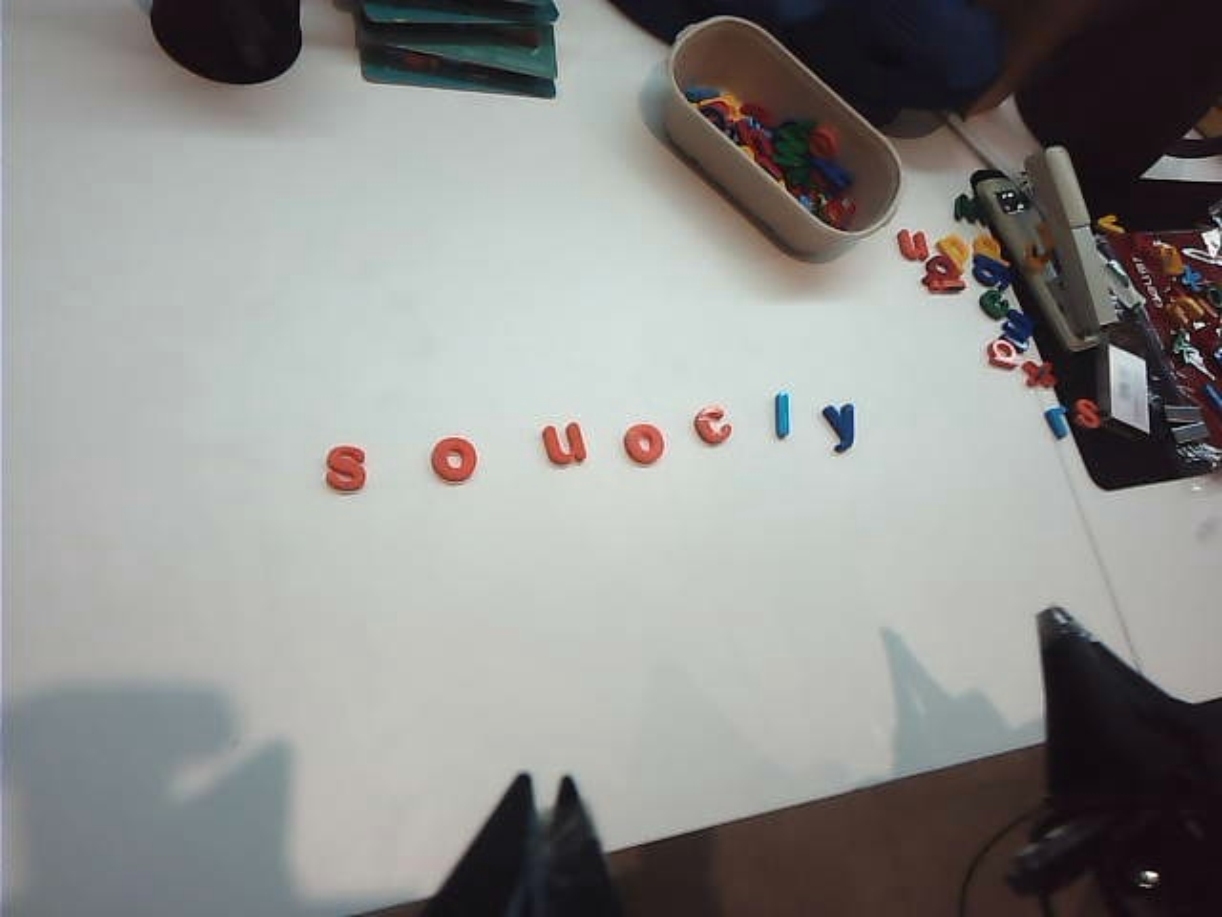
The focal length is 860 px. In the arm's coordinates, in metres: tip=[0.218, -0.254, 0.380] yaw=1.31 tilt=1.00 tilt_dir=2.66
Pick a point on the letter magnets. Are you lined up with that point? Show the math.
Letter magnets: at (577, 446)
Going straight down, the gripper lands at: (343, 868)
Offset right in the image ≈ 0.095 m
Offset up in the image ≈ 0.226 m
Image right, in the arm's axes = (cos(yaw), sin(yaw)) = (cos(1.31), sin(1.31)) = (0.258, 0.966)
Image up, in the arm's axes = (-sin(yaw), cos(yaw)) = (-0.966, 0.258)
Move = offset right × image right + offset up × image up = 0.095 × (0.258, 0.966) + 0.226 × (-0.966, 0.258) = (-0.194, 0.150) m
Target = tip + move = (0.218, -0.254) + (-0.194, 0.150) = (0.024, -0.104) m
Length of the move = √((-0.194)² + 0.150²) = 0.245 m
Lined up (within 0.02 m)? 0.245 ≥ 0.02, so no
